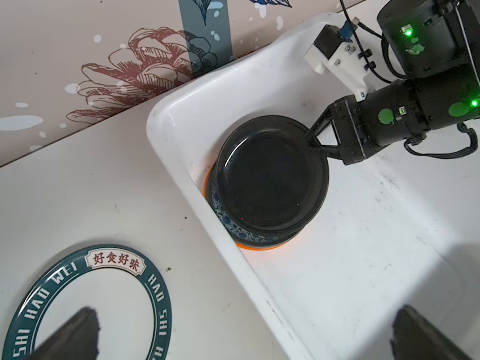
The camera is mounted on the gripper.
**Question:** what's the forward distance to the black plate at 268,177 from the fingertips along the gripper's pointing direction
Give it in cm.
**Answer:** 30.9

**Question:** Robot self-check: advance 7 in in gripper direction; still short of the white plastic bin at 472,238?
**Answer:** yes

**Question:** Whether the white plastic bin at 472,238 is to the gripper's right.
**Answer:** yes

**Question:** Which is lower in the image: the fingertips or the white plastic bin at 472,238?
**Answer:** the fingertips

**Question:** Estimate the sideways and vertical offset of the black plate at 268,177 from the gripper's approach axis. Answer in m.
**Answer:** 0.039 right; 0.143 down

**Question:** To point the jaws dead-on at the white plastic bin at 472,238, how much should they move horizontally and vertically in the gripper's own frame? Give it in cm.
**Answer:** 30.3 right; 19.1 down

